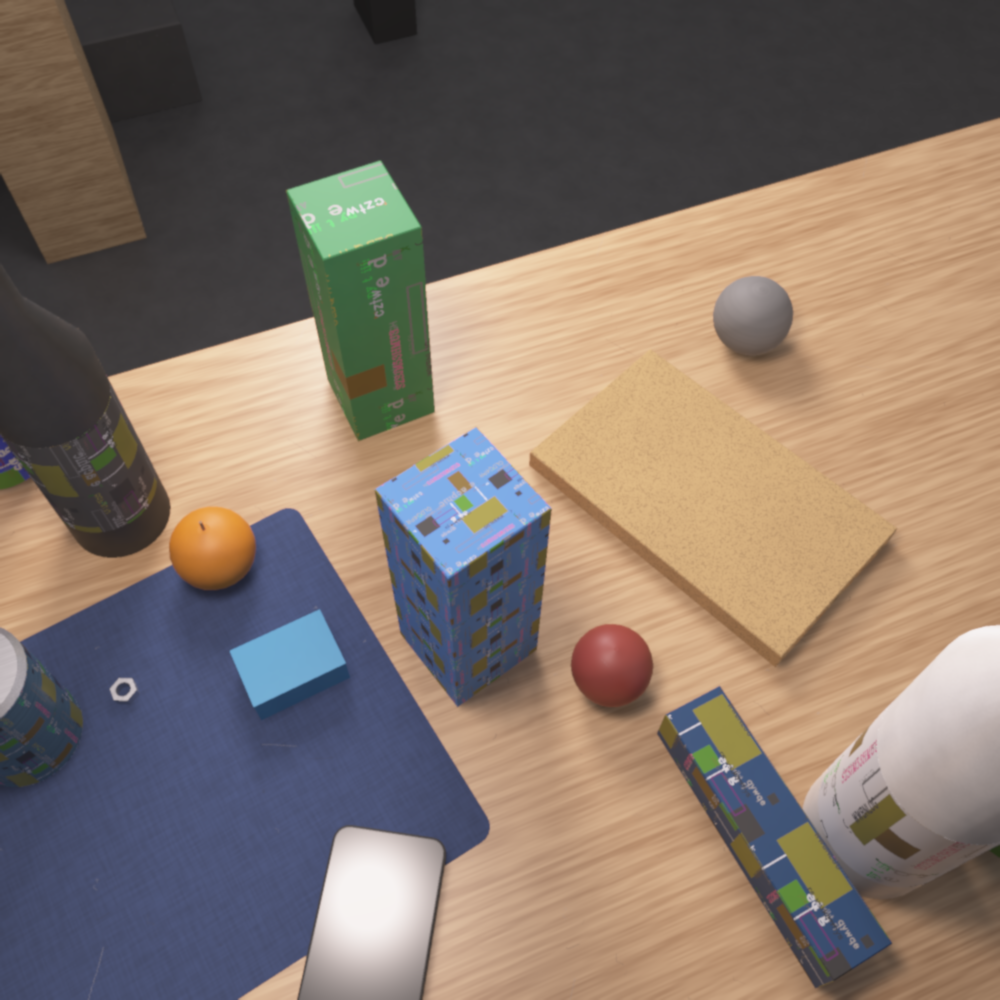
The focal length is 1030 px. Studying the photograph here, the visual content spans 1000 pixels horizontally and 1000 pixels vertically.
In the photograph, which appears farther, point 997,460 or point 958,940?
point 997,460

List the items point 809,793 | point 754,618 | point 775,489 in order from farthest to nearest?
1. point 775,489
2. point 754,618
3. point 809,793

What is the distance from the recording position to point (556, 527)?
801mm

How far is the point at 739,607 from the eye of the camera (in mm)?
745

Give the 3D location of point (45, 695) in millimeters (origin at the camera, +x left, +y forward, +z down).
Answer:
(286, 649, 123)

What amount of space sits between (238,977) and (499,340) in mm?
530

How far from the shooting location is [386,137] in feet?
7.648

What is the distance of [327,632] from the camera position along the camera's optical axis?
72.3 centimetres

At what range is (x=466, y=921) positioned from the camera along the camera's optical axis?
653 millimetres

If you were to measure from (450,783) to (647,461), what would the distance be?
0.949ft

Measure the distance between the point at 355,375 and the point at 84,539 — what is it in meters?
0.234

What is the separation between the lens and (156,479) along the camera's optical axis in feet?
2.530

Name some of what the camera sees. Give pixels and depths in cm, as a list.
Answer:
- ball [753, 315]: 83.8 cm

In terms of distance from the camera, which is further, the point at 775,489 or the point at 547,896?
the point at 775,489

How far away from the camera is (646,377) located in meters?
0.851

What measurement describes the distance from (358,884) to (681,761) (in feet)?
0.739

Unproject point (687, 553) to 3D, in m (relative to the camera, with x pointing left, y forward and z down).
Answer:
(-0.139, 0.767, 0.040)

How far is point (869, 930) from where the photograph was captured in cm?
61.5
